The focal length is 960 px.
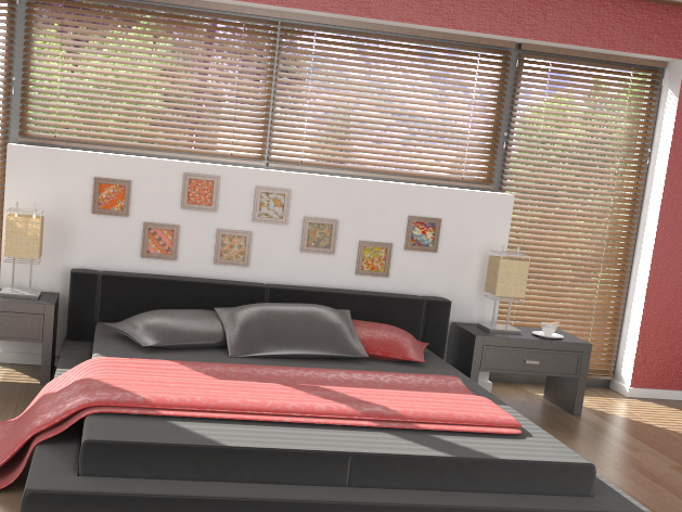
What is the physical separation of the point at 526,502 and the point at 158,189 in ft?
9.30

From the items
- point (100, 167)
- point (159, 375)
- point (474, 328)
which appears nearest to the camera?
point (159, 375)

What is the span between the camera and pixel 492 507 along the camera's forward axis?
130 inches

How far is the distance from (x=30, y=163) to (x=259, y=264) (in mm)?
1371

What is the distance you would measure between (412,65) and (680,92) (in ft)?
5.42

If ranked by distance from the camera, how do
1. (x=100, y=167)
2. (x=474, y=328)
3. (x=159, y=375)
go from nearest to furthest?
(x=159, y=375)
(x=100, y=167)
(x=474, y=328)

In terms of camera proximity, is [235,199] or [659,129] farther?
[659,129]

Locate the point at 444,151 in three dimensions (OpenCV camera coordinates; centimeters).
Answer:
(62, -63, 596)

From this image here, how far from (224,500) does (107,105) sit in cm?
305

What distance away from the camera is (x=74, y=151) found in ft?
17.0

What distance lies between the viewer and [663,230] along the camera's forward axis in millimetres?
6134

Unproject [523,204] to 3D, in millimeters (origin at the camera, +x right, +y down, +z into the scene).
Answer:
(1141, -319, 6164)

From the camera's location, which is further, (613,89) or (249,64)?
(613,89)

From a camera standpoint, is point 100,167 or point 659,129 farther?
point 659,129

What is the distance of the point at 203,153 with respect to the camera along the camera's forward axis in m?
5.61

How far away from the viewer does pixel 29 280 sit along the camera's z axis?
5001 millimetres

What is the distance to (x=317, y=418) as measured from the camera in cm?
362

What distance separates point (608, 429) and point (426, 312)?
1181mm

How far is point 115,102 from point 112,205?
0.66 metres

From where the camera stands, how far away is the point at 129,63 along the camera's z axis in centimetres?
546

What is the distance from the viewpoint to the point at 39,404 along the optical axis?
3703 mm

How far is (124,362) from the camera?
4106 mm

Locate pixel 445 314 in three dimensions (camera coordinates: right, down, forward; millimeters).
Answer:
(597, 336, 5575)
